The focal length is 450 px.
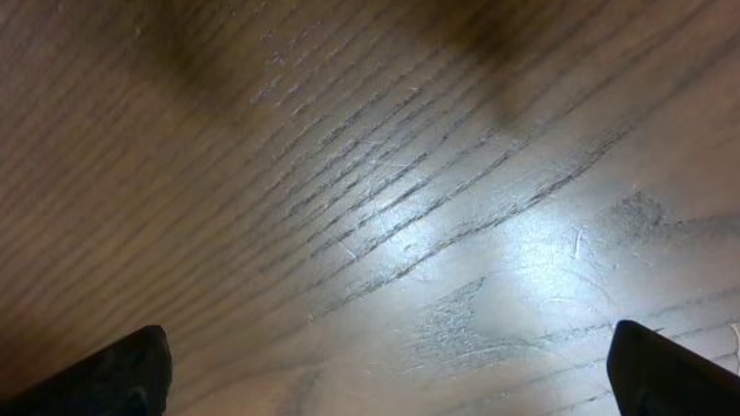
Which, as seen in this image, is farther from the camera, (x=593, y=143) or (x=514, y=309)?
(x=514, y=309)

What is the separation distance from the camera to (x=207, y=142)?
0.446 ft

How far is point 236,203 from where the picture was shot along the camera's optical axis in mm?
146

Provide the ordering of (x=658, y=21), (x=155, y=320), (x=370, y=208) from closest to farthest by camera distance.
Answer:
(x=658, y=21) → (x=370, y=208) → (x=155, y=320)

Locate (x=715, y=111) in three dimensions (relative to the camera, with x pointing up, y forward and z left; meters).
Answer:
(0.026, 0.116, -0.094)

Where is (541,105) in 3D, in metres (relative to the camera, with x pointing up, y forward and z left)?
(0.028, 0.121, -0.047)

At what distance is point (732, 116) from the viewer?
0.116 meters

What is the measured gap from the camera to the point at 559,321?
0.156 m

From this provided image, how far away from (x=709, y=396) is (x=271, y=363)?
0.149m

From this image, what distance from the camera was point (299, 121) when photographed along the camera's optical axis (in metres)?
0.130

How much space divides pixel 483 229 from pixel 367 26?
71 millimetres

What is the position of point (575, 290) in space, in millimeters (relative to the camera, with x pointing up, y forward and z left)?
(-28, 149, -70)

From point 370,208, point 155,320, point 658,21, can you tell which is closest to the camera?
point 658,21

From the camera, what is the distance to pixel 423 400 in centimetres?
18.2

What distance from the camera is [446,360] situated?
0.170m

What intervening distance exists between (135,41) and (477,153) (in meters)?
0.101

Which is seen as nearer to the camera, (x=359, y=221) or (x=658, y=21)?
(x=658, y=21)

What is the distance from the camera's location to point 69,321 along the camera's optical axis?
179 mm

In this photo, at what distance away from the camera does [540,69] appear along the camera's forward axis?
116 millimetres

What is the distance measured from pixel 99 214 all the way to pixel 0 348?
0.091m

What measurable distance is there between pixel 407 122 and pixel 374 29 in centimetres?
2.7

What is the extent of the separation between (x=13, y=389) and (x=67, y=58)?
16.1 centimetres

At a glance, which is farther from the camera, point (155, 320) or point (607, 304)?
point (155, 320)
